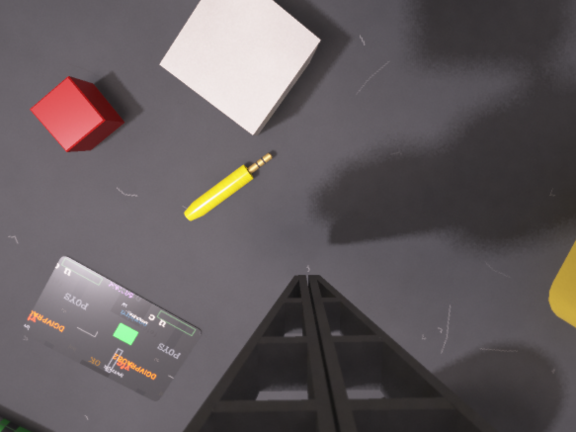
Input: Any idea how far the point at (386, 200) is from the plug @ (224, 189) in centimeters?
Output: 8.5cm
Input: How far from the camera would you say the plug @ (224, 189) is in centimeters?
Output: 18.1cm
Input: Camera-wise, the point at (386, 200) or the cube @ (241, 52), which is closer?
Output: the cube @ (241, 52)
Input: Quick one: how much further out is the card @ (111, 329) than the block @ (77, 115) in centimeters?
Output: 4.5cm
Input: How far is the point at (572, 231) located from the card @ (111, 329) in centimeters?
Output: 26.0cm
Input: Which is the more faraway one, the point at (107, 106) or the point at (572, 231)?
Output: the point at (572, 231)
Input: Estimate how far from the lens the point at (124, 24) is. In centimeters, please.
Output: 17.2cm
